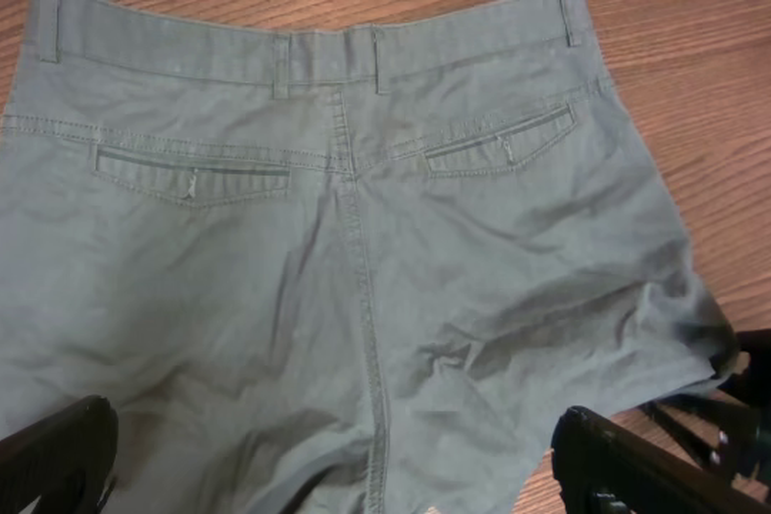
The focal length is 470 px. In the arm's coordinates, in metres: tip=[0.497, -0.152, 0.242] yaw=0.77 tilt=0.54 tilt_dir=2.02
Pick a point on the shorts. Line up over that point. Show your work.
Shorts: at (337, 257)
Going straight down, the gripper lands at: (271, 322)
Offset right in the image: about 0.047 m
Offset up in the image: about 0.049 m
Image right, in the arm's axes = (cos(yaw), sin(yaw)) = (cos(0.77), sin(0.77)) = (0.718, 0.696)
Image up, in the arm's axes = (-sin(yaw), cos(yaw)) = (-0.696, 0.718)
Move = offset right * image right + offset up * image up = 0.047 * (0.718, 0.696) + 0.049 * (-0.696, 0.718) = (0.000, 0.068) m
New position = tip + move = (0.497, -0.152) + (0.000, 0.068) = (0.497, -0.084) m
Distance to move = sqrt(0.000^2 + 0.068^2) = 0.068 m
Lined up before the move (within 0.02 m)? 0.068 >= 0.02, so no
